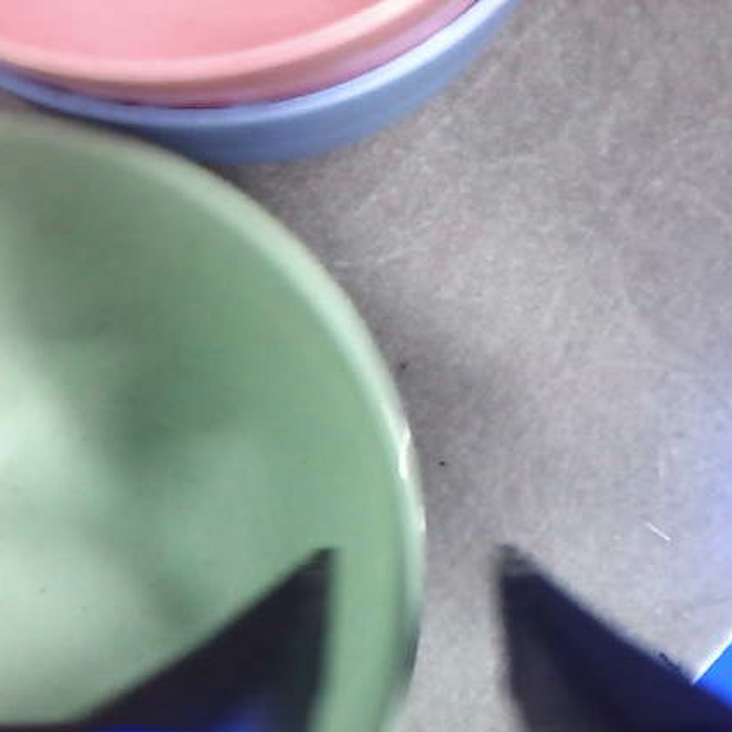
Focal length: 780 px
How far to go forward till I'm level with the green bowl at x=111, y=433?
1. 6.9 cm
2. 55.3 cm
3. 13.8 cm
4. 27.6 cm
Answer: 1
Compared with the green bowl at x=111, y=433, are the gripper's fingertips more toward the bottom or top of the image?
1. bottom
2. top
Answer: 1
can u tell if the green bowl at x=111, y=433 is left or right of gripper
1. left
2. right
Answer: 1
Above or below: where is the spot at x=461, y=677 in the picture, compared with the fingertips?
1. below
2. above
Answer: 1
